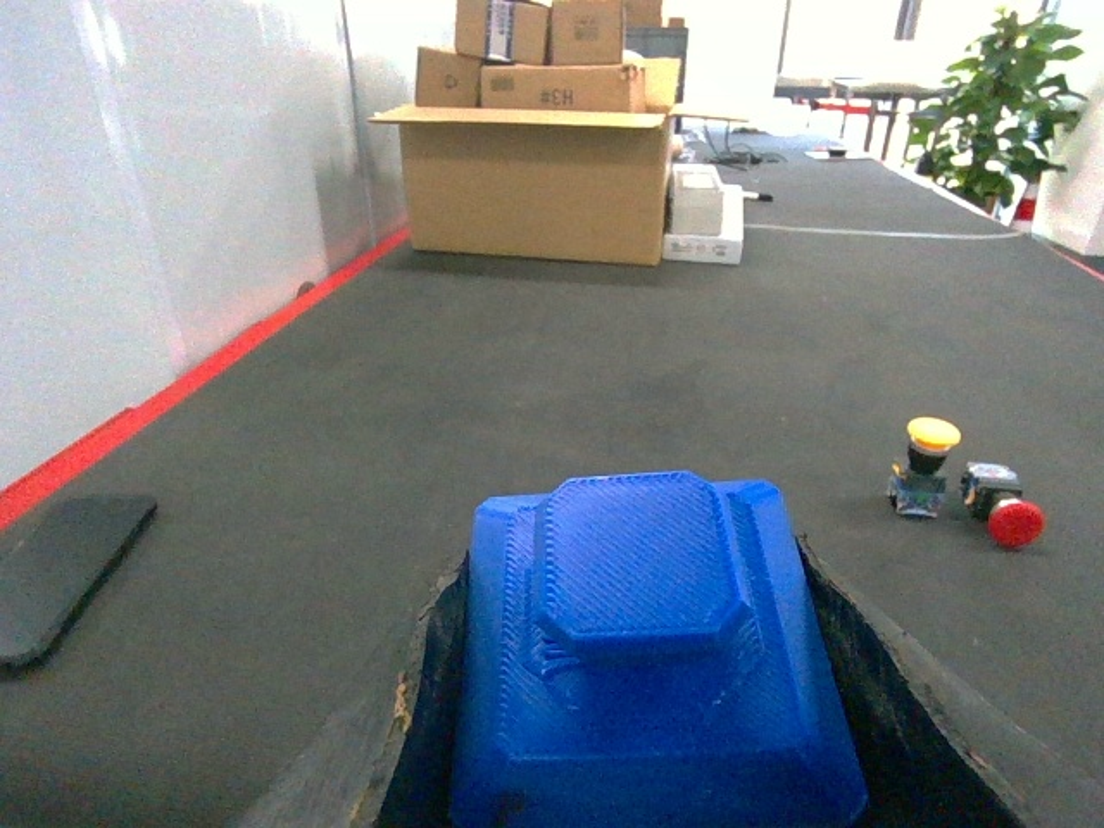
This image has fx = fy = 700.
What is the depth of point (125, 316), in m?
0.762
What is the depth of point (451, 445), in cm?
68.6
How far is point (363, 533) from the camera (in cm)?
56.4
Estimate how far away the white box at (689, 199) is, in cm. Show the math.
Actual size ≈ 8.9 cm
Opposite edges: (671, 199), (722, 200)
Apparent size = √((722 − 671)² + (200 − 199)²) = 51 px
Depth = focal length × actual size / apparent size = 700 × 8.9 / 51 = 122.2 cm
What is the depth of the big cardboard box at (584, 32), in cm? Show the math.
Actual size ≈ 12.0 cm
Opposite edges: (551, 32), (623, 32)
Apparent size = 623 − 551 = 72 px
Depth = focal length × actual size / apparent size = 700 × 12.0 / 72 = 116.7 cm
